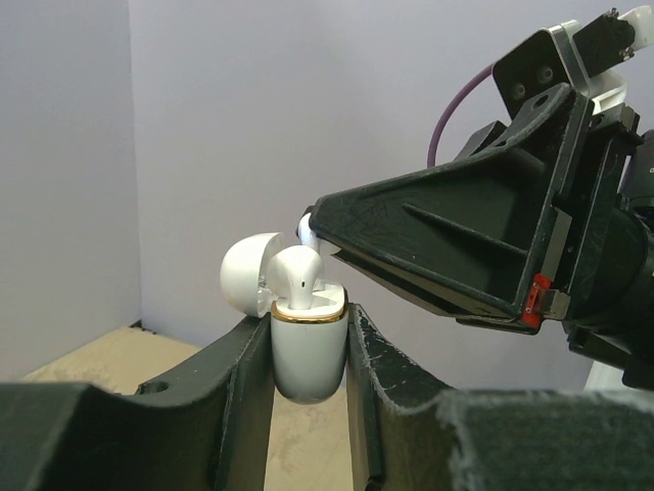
1. Point (471,165) or point (317,363): which one is farther away from the camera?
point (471,165)
2. Point (580,250) or point (201,185): which one is farther away from the camera?
point (201,185)
3. Point (421,428) or point (430,382): which one is farther away from the camera?
point (430,382)
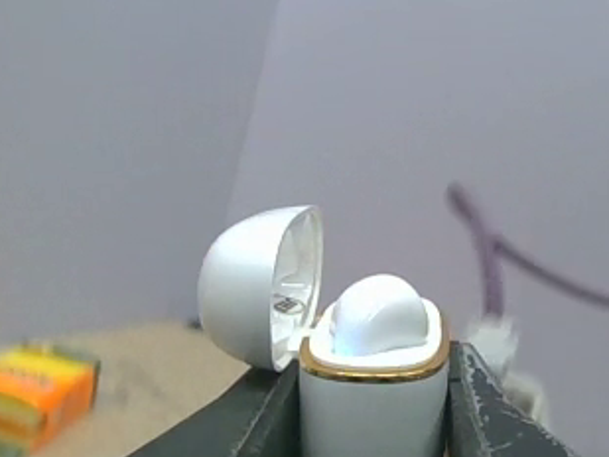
4. Point (401,272) or point (566,79): which one is farther away from the camera?
point (401,272)
5. Point (365,286) or point (71,54): which one is farther away from the camera?
point (71,54)
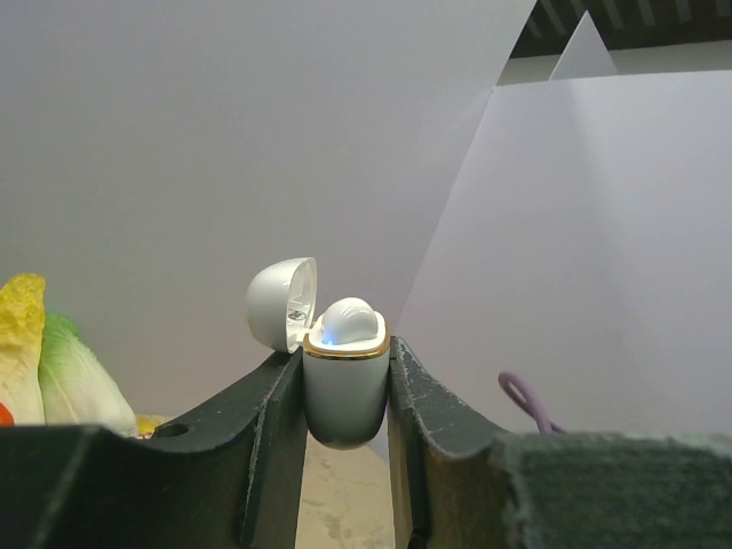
6. Point (431,244) or point (159,396): which one is farther away from the camera?
point (431,244)
7. Point (689,193) or point (353,277): which one is farther away from the camera?
point (353,277)
